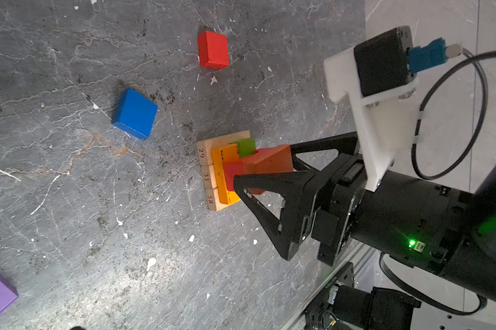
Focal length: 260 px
[request] On screen, relative to the red cube at <211, 41>, is the blue wooden cube at <137, 109> up or down?
[reply] down
[request] From what you can see, is the blue wooden cube at <137, 109> too wide to fit between fingers opened to 2cm? True or false?
[reply] true
